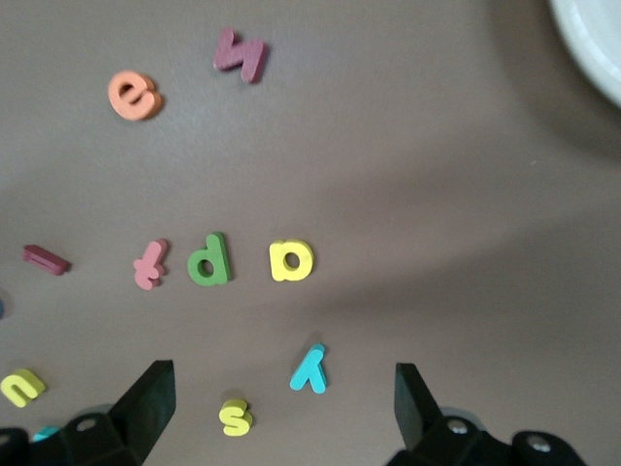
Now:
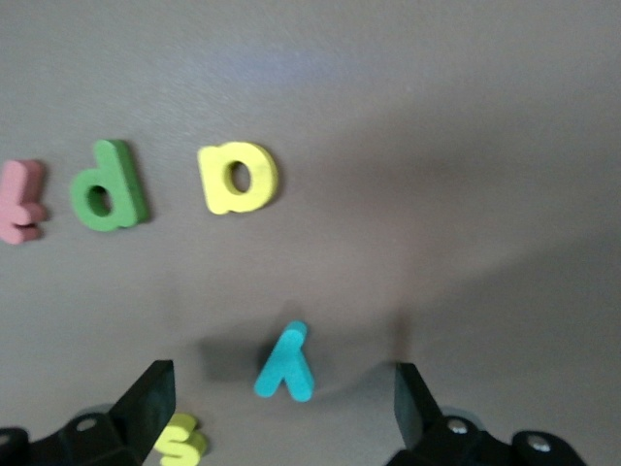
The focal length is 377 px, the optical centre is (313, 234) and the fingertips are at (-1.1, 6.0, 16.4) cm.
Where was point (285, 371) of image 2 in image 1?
[309, 374]
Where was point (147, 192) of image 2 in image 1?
[233, 264]
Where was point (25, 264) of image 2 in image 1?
[151, 301]
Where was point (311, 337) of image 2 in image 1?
[328, 354]
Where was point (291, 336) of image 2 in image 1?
[315, 353]
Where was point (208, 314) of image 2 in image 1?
[262, 338]
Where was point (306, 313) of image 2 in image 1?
[325, 338]
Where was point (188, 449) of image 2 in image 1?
[242, 422]
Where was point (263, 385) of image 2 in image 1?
[295, 383]
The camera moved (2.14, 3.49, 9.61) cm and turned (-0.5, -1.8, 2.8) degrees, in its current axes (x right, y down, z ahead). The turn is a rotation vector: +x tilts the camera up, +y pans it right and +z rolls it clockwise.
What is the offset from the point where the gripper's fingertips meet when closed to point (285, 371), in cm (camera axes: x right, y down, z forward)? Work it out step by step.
Match in image 1: (309, 374)
Lens distortion: small
With the camera's turn undone = (309, 374) rotated by (0.5, 1.8, -2.8) degrees = (328, 370)
Disparity in x = 328 − 285 = 43 px
Pixels from centre = 328 − 313 = 15 px
Depth = (focal length × move right − pixels from centre × move ahead) / disparity = (377 × 2.14 − 15 × 9.61) / 43 = (806.78 − 144.15) / 43 = 662.63 / 43 = 15.4 cm
Right of the camera = (x − centre x) × depth / focal length = (285 − 313) × 15.4 / 377 = -1.1 cm
Down from the camera = (y − centre y) × depth / focal length = (371 − 234) × 15.4 / 377 = 5.6 cm
Offset = (right, down, depth) − fingertips = (-1.1, 5.6, 15.4) − (-1.1, 6.0, 16.4) = (0.0, -0.4, -1.0) cm
Between the fingers? yes
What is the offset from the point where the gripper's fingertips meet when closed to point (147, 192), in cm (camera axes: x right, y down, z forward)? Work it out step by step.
Match in image 1: (233, 264)
Lens distortion: small
With the camera's turn undone = (233, 264) rotated by (0.5, 1.8, -2.8) degrees = (247, 264)
Disparity in x = 247 − 147 = 100 px
Pixels from centre = 247 − 313 = -66 px
Depth = (focal length × move right − pixels from centre × move ahead) / disparity = (377 × 2.14 − (-66) × 9.61) / 100 = (806.78 − (-634.26)) / 100 = 1441.04 / 100 = 14.4 cm
Right of the camera = (x − centre x) × depth / focal length = (147 − 313) × 14.4 / 377 = -6.3 cm
Down from the camera = (y − centre y) × depth / focal length = (192 − 234) × 14.4 / 377 = -1.6 cm
Offset = (right, down, depth) − fingertips = (-6.3, -1.6, 14.4) − (-1.1, 6.0, 16.4) = (-5.2, -7.6, -2.0) cm
Between the fingers? no
